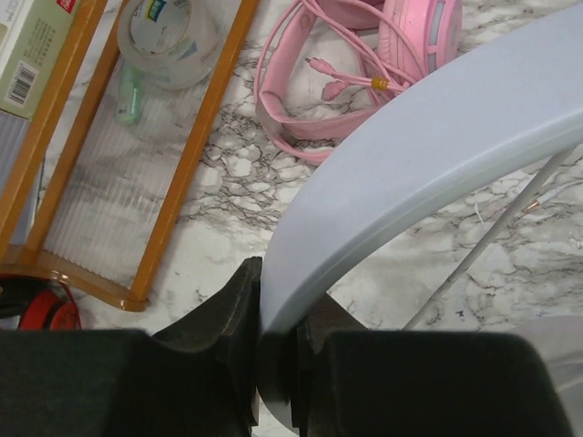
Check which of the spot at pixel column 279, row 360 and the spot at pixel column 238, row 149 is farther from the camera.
the spot at pixel column 238, row 149
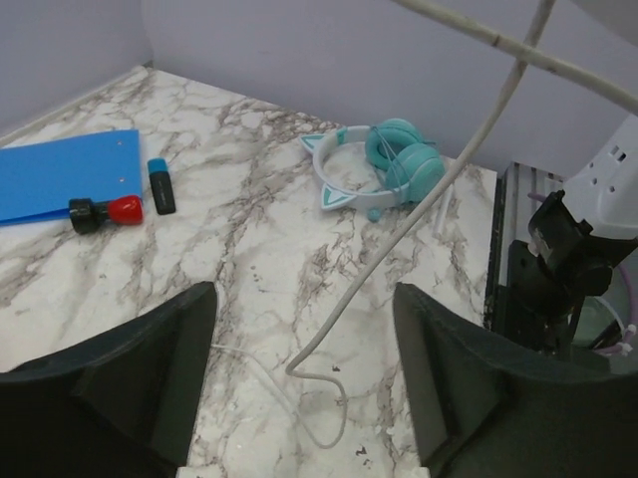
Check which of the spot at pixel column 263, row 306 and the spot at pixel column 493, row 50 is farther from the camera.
the spot at pixel column 493, row 50
